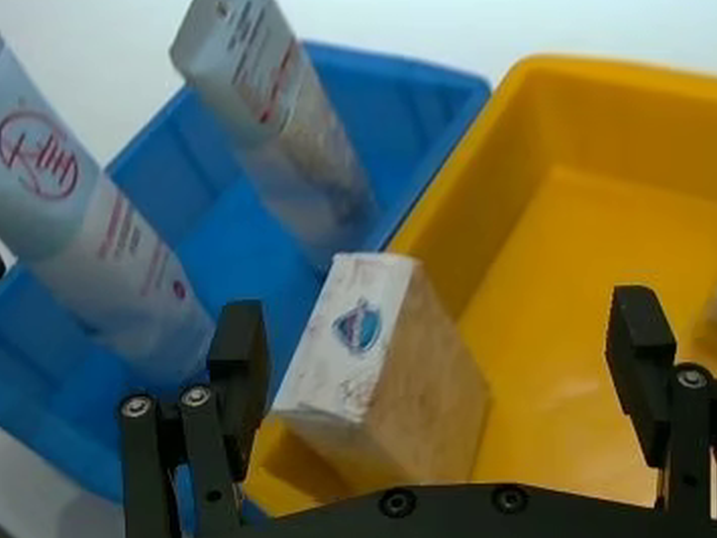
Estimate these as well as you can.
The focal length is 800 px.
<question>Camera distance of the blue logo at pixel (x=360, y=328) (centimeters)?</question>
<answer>That's 25.7 centimeters.</answer>
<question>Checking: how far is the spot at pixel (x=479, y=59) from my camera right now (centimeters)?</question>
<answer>Approximately 49.5 centimeters.</answer>
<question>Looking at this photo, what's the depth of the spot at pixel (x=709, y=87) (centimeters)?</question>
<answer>Estimated at 32.0 centimeters.</answer>
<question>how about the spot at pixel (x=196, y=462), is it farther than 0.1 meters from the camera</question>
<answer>yes</answer>
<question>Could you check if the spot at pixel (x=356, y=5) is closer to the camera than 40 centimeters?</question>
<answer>no</answer>
